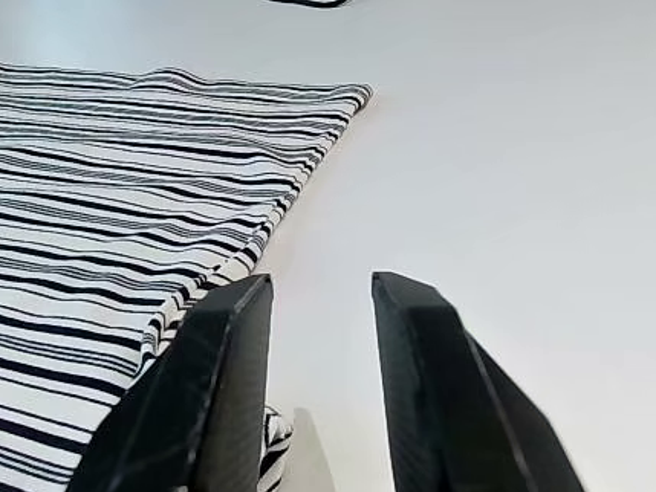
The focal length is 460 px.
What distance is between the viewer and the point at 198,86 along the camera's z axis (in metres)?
0.343

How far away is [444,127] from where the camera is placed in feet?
0.925

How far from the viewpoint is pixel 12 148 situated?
288mm

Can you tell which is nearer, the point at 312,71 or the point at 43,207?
the point at 43,207

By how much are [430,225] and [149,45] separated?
0.329 meters

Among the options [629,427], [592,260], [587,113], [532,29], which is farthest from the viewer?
[532,29]

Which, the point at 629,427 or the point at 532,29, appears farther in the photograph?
the point at 532,29

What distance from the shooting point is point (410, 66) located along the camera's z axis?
1.136 feet

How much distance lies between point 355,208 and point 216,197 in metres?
0.073

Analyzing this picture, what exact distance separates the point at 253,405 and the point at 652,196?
227mm

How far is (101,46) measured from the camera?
41.9 cm

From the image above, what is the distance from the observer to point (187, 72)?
360mm

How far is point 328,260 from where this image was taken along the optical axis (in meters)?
0.207

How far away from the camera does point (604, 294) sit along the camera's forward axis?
0.598ft

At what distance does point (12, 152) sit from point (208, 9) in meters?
0.273

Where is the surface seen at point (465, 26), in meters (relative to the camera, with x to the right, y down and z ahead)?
(0.116, -0.184, 0.395)

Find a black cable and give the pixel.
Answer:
[321,5]

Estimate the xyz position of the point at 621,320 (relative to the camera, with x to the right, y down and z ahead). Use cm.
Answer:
(10.9, 2.8, 17.3)
